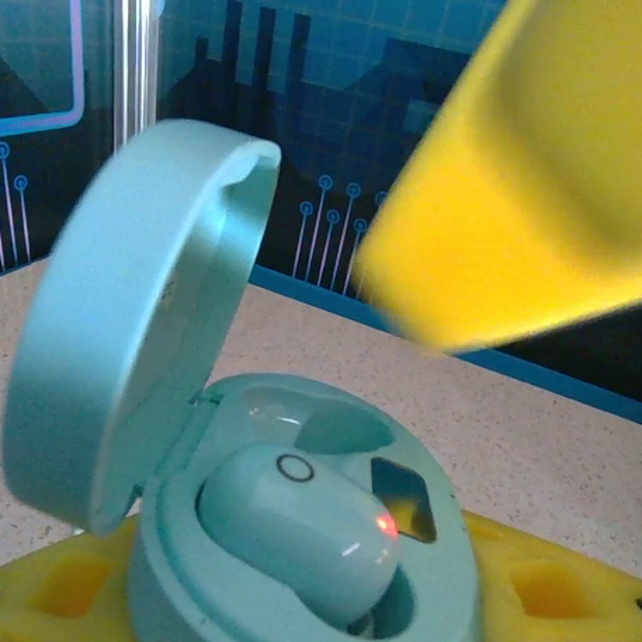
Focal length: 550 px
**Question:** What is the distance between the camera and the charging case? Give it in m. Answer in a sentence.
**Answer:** Relative to the camera, the charging case sits at a depth of 0.045 m.

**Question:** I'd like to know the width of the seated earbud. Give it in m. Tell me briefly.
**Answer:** Width-wise, the seated earbud comes in at 0.013 m.

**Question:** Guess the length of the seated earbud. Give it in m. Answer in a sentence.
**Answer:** In the real world, the longest dimension of the seated earbud is about 0.020 m.

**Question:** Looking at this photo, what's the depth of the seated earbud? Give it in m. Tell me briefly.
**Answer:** The seated earbud sits 0.051 m from the camera.

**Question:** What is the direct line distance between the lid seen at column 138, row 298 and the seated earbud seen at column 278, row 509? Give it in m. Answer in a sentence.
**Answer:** The segment joining the lid seen at column 138, row 298 and the seated earbud seen at column 278, row 509 has a length of 0.024 m.

